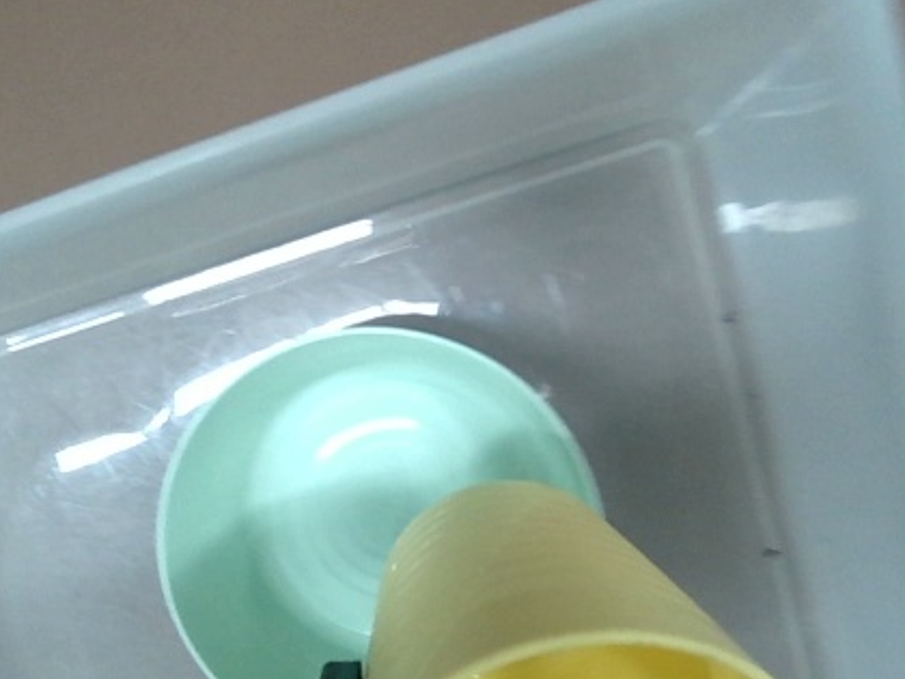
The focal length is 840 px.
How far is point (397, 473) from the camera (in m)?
0.26
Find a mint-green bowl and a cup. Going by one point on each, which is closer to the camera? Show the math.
Mint-green bowl: pixel (294, 486), depth ≈ 26.4 cm
Cup: pixel (533, 647), depth ≈ 11.2 cm
Comparison: 11.2 < 26.4
Closer: cup
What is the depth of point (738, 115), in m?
0.21
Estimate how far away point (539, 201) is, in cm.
24.8
